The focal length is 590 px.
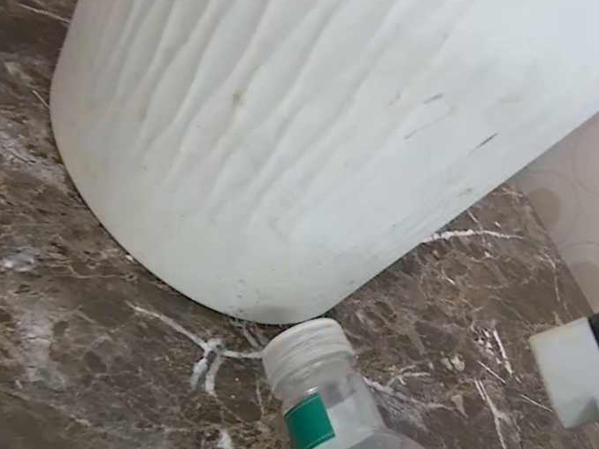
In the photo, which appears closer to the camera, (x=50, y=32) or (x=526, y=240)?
(x=50, y=32)

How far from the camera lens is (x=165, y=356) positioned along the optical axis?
0.273 m

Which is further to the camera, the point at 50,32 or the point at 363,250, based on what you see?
the point at 50,32

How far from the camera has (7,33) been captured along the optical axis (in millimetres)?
334

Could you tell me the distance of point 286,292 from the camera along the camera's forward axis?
0.980 ft

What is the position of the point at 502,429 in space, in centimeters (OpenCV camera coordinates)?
(14.2, 13.6, 41.6)

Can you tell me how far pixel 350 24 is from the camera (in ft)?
0.670

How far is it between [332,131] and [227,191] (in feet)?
0.176

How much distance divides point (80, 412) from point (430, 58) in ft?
0.595

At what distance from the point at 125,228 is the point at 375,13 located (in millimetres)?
154

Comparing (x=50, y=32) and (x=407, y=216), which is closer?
(x=407, y=216)

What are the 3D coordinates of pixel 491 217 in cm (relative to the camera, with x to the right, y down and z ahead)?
(19.7, -0.3, 63.3)

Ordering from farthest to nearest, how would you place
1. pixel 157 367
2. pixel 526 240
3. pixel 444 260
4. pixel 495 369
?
pixel 526 240
pixel 444 260
pixel 495 369
pixel 157 367

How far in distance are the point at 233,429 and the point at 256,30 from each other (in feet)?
0.542

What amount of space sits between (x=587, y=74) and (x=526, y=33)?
0.036 meters

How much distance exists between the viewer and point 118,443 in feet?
0.763

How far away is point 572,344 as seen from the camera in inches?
7.76

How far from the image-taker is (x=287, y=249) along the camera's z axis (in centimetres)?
27.4

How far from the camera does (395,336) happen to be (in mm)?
400

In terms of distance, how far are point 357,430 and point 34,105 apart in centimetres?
22.8

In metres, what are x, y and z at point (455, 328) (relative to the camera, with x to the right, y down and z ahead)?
(0.117, 0.076, 0.455)

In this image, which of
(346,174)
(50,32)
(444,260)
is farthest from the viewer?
(444,260)

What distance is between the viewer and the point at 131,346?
263 millimetres
